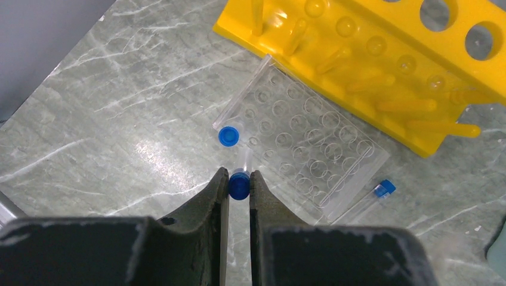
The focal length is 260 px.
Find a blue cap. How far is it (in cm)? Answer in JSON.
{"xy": [239, 179], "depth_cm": 13.5}
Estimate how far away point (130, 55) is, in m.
0.241
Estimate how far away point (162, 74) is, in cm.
24.3
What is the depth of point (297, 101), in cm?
24.4
